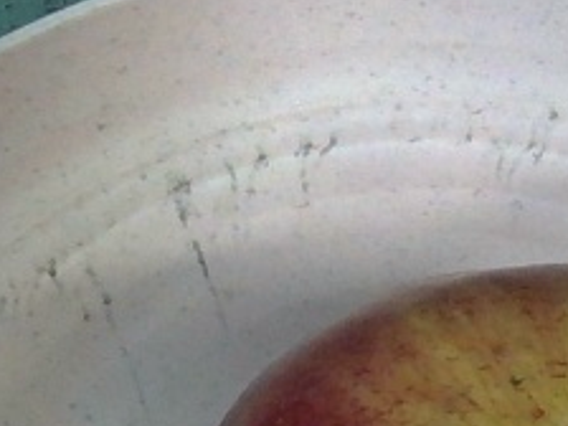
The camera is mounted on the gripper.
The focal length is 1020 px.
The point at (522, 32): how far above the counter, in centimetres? 1.9
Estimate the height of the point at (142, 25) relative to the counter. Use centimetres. 2.0
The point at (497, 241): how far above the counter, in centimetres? 0.0
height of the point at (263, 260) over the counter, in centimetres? 0.0
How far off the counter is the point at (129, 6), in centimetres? 2.2
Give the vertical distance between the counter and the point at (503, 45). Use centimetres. 1.7
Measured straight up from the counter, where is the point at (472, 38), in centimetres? 1.7
